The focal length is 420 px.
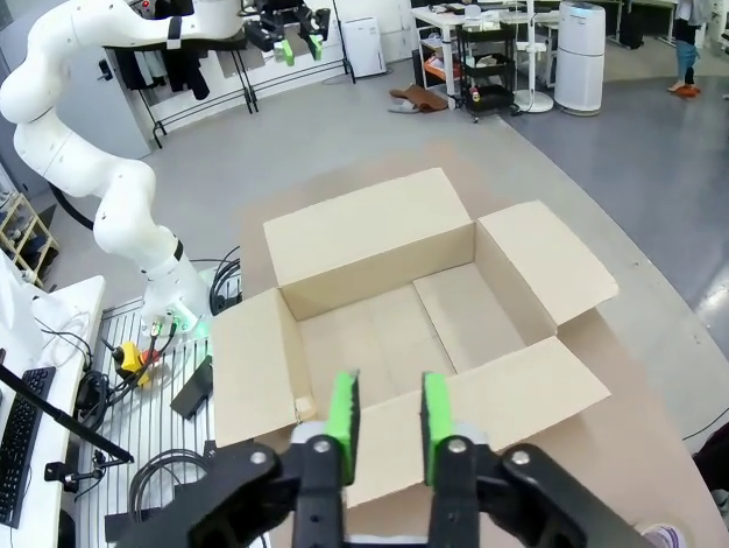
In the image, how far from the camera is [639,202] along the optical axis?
2034 millimetres

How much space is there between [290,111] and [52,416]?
11.509ft

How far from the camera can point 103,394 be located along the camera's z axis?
78.4 cm

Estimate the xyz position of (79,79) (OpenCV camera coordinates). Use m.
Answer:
(-2.525, -1.733, 2.785)

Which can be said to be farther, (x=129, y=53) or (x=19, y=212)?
(x=129, y=53)

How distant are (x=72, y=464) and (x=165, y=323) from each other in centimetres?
43.0

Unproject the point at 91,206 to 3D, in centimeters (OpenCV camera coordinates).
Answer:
(-248.8, -62.1, 319.0)

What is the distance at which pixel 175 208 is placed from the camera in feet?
9.171

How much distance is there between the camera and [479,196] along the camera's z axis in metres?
0.885

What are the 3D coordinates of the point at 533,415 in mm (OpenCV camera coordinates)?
(195, 163, 433)

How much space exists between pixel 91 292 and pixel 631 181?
2.782 m

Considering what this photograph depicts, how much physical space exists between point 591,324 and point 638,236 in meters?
1.676

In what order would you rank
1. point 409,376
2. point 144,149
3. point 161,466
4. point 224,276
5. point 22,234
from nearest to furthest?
point 409,376 → point 161,466 → point 224,276 → point 22,234 → point 144,149

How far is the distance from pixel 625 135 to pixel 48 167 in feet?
10.707

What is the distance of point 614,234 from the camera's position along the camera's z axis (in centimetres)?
190.5

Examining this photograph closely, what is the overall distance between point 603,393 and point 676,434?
0.206 meters

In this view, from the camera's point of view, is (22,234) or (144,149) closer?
(22,234)

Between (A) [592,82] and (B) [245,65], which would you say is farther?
(B) [245,65]

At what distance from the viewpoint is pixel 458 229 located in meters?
0.684

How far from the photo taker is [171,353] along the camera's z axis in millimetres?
921

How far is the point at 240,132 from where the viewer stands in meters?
3.453

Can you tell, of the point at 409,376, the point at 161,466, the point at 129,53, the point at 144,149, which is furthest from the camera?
the point at 144,149

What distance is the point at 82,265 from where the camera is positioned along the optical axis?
260.0 centimetres
